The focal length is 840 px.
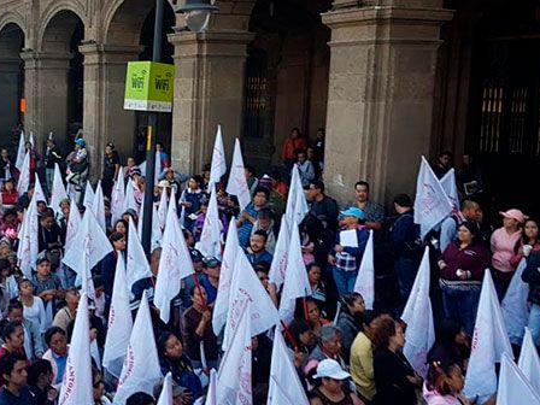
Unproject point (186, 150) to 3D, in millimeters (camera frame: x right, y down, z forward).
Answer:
(-1522, -952, 15256)

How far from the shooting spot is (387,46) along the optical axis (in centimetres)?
1054

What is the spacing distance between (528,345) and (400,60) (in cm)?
598

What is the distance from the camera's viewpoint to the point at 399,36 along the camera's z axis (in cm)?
1053

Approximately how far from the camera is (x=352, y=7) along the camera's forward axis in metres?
10.8

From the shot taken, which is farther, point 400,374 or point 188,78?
point 188,78

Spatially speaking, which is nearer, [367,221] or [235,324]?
[235,324]

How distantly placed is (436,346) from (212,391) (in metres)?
2.45

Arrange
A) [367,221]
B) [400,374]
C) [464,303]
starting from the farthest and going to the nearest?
[367,221], [464,303], [400,374]

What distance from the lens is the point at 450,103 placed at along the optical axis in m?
15.6

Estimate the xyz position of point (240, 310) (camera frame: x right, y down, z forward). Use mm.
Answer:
(-247, 903, 7001)

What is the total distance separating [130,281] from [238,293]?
1937 mm

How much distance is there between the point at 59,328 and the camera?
22.3 feet

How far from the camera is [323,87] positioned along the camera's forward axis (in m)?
19.2

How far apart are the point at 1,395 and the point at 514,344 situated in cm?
472

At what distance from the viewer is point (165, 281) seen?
807 cm

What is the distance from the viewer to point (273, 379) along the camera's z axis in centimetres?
496

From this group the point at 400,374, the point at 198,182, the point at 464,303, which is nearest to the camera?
the point at 400,374

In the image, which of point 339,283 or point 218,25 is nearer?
point 339,283

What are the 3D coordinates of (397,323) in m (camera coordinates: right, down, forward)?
(1.00, 0.95, 6.58)

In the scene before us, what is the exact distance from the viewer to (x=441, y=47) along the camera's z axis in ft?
50.8

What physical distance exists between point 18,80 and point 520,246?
2468 cm

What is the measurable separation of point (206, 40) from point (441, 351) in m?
9.47
